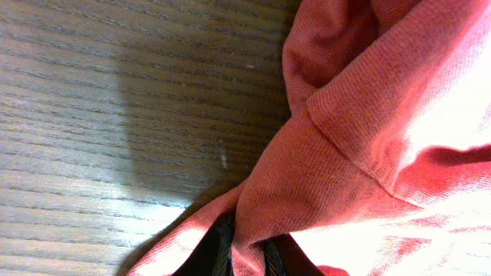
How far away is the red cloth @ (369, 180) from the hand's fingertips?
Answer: Roughly 48 millimetres
